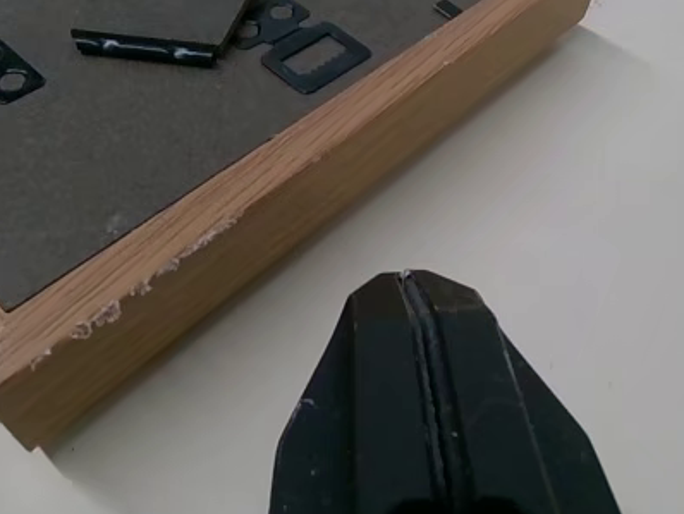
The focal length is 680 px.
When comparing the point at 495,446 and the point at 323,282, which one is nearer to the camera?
the point at 495,446

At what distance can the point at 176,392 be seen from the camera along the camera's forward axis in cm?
12.6

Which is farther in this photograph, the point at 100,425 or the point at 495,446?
the point at 100,425

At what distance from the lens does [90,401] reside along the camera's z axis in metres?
0.115

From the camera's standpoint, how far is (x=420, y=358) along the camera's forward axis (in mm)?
72

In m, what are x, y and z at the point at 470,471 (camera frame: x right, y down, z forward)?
(0.011, 0.019, 0.060)

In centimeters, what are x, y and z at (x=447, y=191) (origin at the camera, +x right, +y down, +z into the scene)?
(2.5, -1.6, 16.1)

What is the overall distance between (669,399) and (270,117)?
9.5 cm

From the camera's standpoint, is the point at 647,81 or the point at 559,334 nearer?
the point at 559,334

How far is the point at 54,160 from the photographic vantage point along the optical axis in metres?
0.117

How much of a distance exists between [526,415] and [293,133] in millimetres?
80

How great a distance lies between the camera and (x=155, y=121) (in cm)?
12.8

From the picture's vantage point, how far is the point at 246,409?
12.5 cm

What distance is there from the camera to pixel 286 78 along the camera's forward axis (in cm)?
14.0

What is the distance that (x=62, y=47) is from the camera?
140 mm

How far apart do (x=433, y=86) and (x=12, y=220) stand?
8.7 centimetres

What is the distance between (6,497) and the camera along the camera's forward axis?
0.369ft

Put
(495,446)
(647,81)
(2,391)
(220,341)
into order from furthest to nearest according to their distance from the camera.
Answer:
(647,81) → (220,341) → (2,391) → (495,446)

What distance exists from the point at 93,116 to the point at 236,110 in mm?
27

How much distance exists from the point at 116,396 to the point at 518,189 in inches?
3.95

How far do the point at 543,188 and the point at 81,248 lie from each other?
0.107 metres

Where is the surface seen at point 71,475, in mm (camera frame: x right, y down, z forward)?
(-45, 37, 115)

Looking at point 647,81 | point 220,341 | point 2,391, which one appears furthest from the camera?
point 647,81
